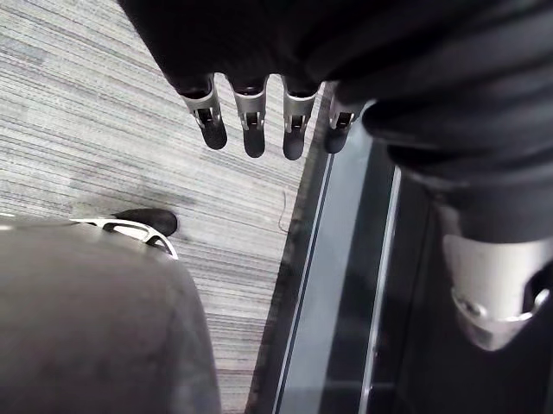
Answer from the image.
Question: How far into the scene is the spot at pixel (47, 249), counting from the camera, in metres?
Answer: It's 0.165 metres away.

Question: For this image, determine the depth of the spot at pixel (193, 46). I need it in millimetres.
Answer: Roughly 72 millimetres from the viewpoint.

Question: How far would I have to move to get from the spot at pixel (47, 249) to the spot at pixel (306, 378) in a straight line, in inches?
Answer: Close to 20.9 inches.

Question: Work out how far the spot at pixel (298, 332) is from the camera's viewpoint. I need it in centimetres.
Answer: Depth: 54.1 centimetres.

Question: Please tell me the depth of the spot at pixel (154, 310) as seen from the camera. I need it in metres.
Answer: It's roughly 0.161 metres from the lens.

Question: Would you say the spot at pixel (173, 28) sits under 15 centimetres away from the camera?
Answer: Yes.

